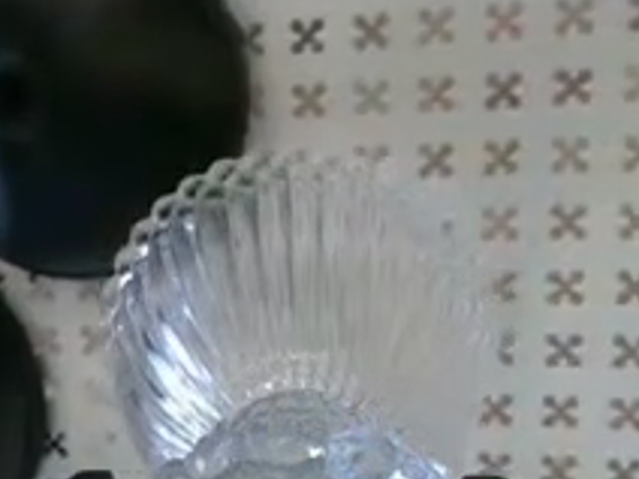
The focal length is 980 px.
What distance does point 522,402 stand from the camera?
0.583 ft

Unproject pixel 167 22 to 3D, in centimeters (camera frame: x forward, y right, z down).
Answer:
(17.3, -2.7, -3.7)

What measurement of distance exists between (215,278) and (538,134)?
0.214ft

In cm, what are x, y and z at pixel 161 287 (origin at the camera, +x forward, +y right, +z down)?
(14.2, -2.3, 0.7)

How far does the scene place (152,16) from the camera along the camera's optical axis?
17.2 cm

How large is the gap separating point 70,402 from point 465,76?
0.099 meters

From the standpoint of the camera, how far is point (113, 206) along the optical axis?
0.560 ft

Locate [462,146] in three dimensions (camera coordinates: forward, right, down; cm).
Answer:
(17.6, 2.4, -1.6)

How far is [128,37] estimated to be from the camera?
17.0 centimetres

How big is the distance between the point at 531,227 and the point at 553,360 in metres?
0.024

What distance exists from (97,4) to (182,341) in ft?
0.218

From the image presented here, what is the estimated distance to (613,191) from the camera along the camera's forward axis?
172 millimetres

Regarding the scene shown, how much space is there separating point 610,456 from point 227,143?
8.8 centimetres

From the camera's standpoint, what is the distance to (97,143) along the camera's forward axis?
167 mm

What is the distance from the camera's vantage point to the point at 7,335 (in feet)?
0.628

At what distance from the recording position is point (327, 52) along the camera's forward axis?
17.9 centimetres

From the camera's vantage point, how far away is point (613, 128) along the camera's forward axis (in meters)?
0.171
